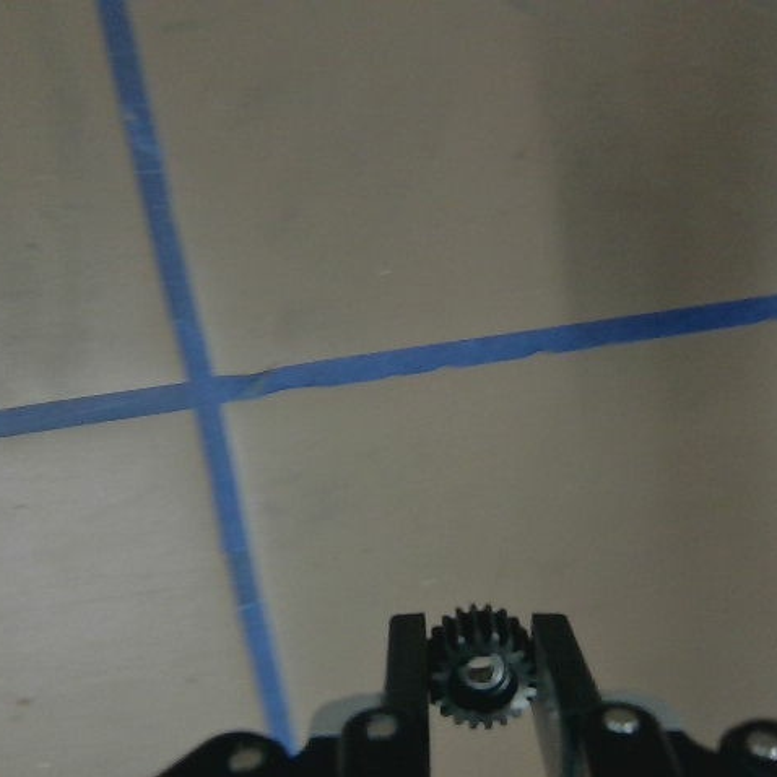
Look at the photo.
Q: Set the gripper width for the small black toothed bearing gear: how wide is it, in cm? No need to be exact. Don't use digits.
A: Two centimetres
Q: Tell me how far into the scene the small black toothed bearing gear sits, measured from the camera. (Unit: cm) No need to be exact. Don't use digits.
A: Fifteen centimetres
